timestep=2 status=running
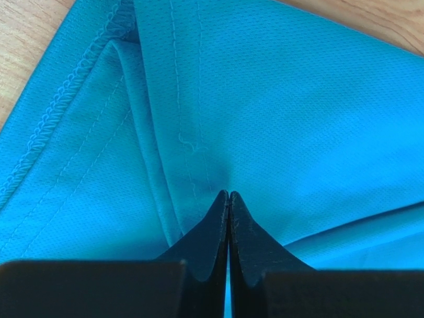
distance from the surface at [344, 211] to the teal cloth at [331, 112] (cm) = 7
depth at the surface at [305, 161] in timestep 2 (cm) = 16
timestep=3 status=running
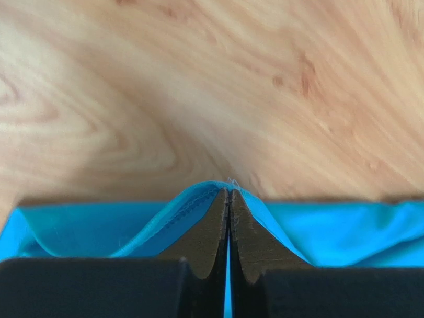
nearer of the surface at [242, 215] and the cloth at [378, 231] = surface at [242, 215]
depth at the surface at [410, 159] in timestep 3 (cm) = 27
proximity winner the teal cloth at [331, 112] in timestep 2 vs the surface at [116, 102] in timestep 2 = surface at [116, 102] in timestep 2
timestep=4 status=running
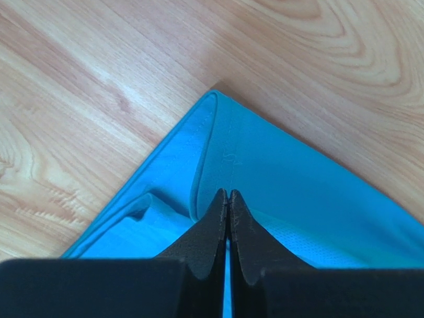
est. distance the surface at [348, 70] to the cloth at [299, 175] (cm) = 7
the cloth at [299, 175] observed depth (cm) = 23
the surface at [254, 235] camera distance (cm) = 9
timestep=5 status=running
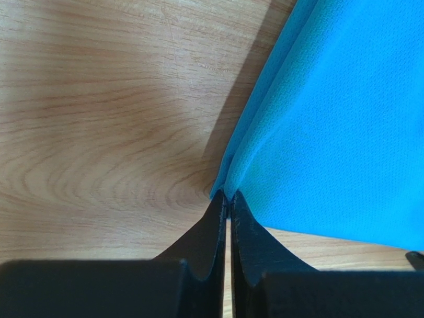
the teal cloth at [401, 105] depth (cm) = 15
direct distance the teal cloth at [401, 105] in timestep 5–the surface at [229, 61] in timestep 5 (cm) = 9
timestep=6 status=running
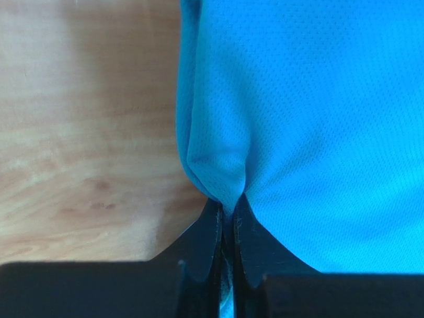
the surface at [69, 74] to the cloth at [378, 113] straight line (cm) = 11
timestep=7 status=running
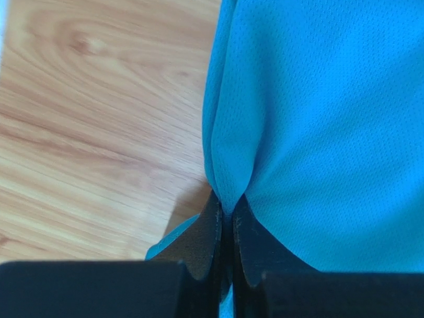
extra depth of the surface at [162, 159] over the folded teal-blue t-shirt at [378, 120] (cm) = 3
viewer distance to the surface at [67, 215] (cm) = 19
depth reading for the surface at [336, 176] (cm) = 15
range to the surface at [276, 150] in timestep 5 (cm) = 15
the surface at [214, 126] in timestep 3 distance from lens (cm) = 20
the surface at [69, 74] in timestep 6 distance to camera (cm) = 11
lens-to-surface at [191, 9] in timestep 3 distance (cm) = 17
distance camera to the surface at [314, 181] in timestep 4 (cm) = 23
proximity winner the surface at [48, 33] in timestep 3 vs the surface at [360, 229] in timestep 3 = surface at [48, 33] in timestep 3
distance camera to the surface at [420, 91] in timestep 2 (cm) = 15
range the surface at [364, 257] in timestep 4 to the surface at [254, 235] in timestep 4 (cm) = 19
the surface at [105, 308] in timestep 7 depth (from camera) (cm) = 3
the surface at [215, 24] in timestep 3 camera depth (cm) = 18
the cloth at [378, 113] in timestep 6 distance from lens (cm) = 12
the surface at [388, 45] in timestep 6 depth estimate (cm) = 11
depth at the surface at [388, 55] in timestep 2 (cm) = 13
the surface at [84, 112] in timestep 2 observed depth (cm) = 12
